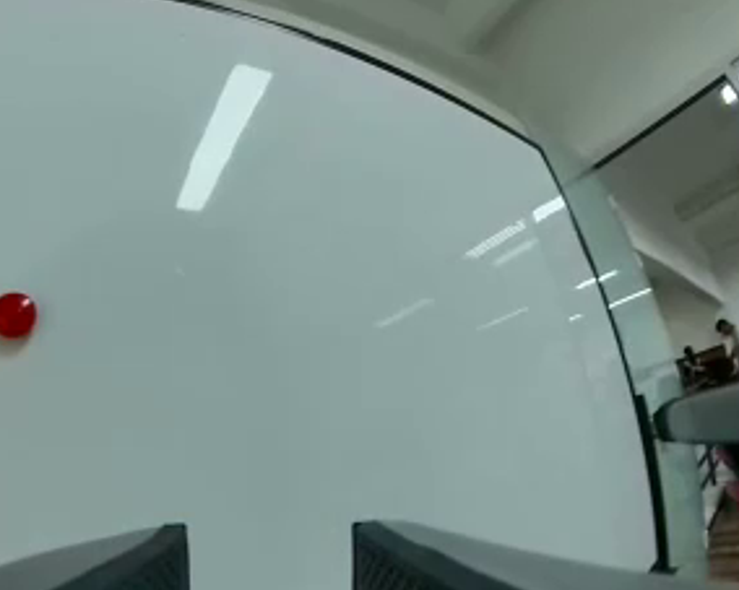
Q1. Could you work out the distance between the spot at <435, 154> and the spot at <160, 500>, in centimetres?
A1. approx. 54.9 cm

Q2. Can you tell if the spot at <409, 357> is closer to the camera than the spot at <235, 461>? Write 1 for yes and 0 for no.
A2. 0

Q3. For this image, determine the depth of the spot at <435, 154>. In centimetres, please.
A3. approx. 57.5 cm

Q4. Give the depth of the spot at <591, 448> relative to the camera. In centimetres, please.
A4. approx. 54.9 cm

